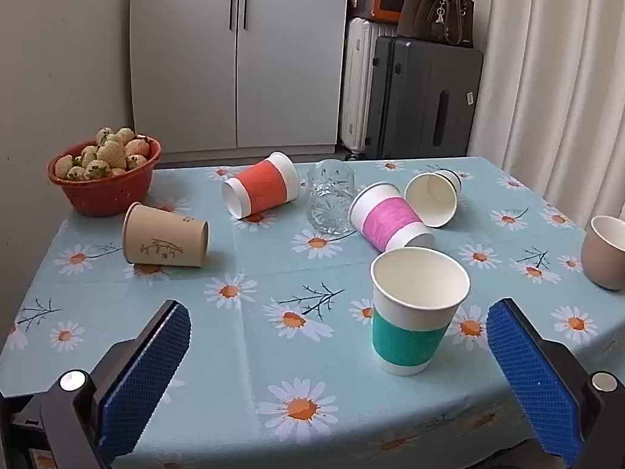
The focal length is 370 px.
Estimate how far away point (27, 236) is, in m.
0.656
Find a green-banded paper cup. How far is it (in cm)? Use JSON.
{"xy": [416, 313], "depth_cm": 24.2}
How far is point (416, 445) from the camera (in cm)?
28.1
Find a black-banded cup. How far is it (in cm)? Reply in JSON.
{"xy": [432, 197], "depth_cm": 50.3}
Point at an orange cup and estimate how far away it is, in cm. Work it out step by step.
Pixel: (259, 185)
Edge pixels: (224, 200), (296, 171)
Size in pixels = √((296 - 224)² + (200 - 171)²) = 78 px
Physical size ≈ 10.6 cm
Distance = focal length · physical size / size in pixels = 370 · 10.6 / 78 = 50.3 cm
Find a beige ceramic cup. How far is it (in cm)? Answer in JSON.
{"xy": [614, 251], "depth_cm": 36.1}
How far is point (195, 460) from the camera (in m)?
0.205
